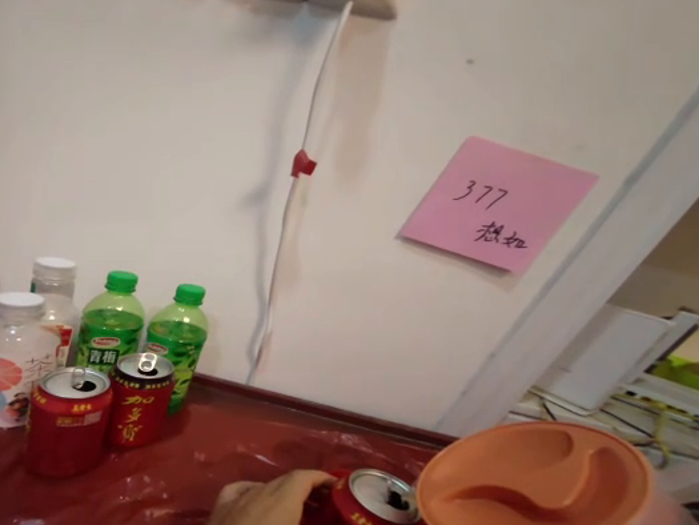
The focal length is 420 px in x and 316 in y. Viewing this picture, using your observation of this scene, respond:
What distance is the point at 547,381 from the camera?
2.122 feet

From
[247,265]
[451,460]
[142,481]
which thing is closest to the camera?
[451,460]

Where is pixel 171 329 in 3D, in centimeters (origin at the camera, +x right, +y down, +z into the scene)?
(-20.1, 10.0, 43.6)

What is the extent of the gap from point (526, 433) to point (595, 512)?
68mm

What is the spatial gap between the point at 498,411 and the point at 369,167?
1.433 feet

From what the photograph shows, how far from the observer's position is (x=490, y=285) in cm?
53.7

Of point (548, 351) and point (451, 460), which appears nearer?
point (451, 460)

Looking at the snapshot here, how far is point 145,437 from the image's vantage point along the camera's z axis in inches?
13.73

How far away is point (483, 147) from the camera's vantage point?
1.629 ft

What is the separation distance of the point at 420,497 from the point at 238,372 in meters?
0.346

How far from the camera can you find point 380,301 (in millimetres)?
525

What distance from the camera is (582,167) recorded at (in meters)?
0.511

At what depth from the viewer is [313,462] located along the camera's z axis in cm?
42.5

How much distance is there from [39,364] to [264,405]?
0.957 feet

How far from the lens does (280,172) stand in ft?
1.576

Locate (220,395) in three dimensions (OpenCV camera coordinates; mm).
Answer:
(-170, 234, 510)

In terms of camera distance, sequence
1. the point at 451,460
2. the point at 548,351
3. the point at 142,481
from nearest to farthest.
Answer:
the point at 451,460
the point at 142,481
the point at 548,351

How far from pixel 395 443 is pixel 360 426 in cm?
4.8

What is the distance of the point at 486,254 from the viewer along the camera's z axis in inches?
20.49

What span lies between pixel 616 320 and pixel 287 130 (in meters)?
0.505

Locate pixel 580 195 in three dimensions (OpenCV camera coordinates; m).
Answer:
(0.220, -0.080, 0.520)

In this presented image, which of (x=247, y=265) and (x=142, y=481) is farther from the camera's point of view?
(x=247, y=265)
